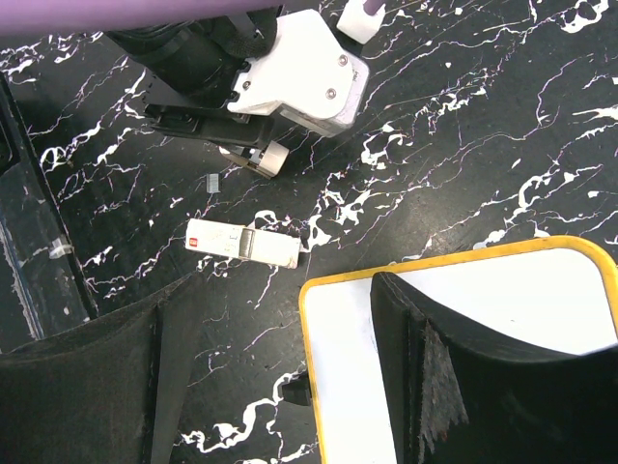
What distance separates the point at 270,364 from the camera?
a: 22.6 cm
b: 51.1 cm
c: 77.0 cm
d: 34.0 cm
d
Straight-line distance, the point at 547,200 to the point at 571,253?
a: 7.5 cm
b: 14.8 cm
b
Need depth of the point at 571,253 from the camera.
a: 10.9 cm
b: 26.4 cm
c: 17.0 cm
c
